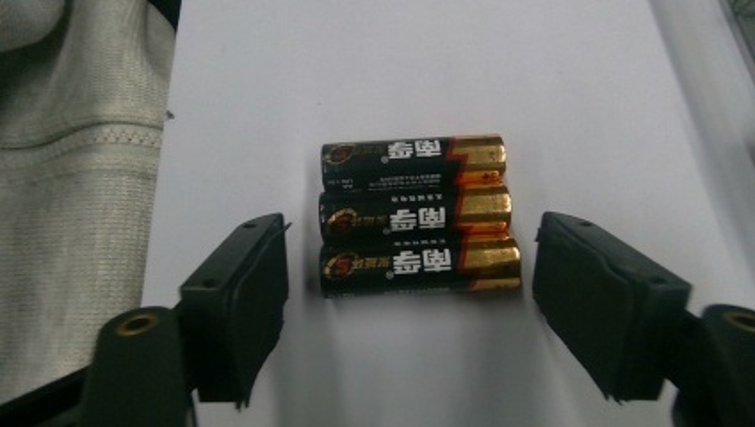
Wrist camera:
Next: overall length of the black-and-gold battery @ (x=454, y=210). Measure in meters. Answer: 0.048
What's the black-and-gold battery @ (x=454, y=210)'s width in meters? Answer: 0.011
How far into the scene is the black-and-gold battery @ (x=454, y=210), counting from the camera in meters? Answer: 0.096
